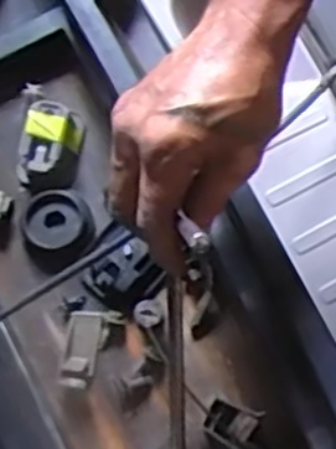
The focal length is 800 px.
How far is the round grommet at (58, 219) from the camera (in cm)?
58.4
